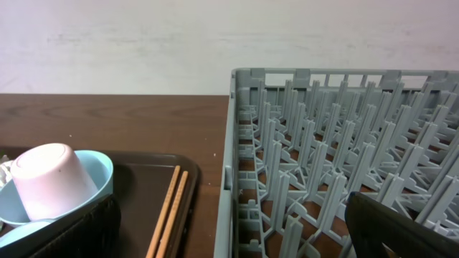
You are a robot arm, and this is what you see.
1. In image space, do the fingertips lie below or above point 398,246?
above
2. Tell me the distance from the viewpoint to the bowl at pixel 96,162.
about 0.316 m
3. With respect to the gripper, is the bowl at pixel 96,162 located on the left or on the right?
left
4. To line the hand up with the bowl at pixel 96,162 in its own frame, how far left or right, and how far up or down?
left by 0.180 m / down by 0.102 m
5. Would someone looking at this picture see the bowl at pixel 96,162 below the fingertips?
no
